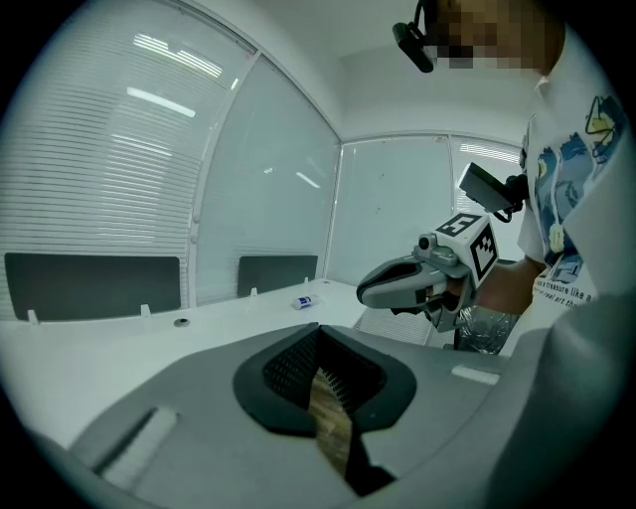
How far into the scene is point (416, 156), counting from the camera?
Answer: I'd say 108.7 centimetres.
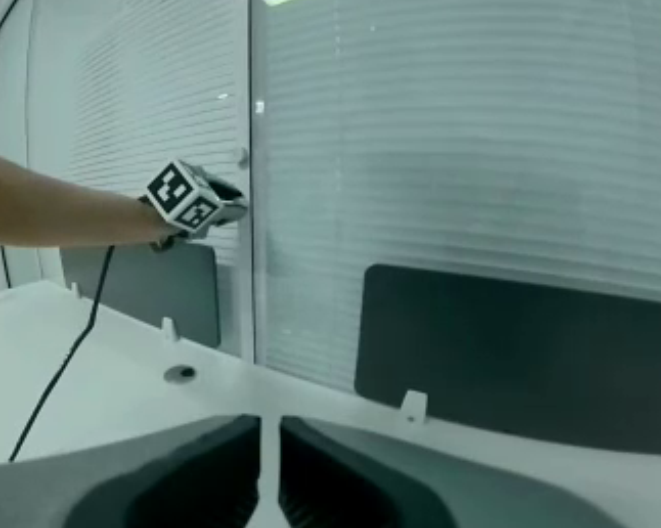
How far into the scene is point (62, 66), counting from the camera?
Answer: I'd say 72.2 centimetres.
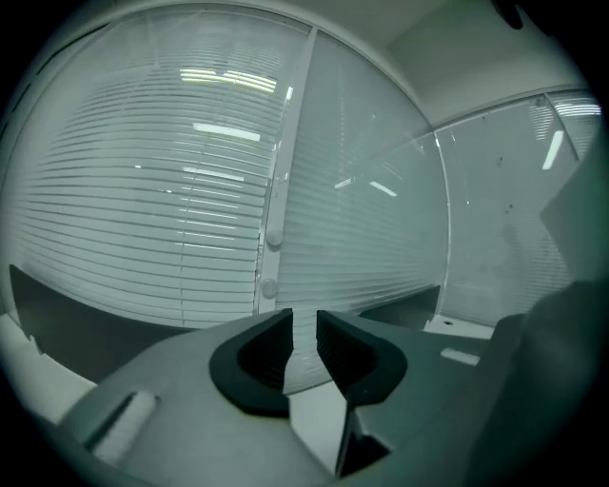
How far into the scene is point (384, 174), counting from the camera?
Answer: I'd say 46.1 centimetres.
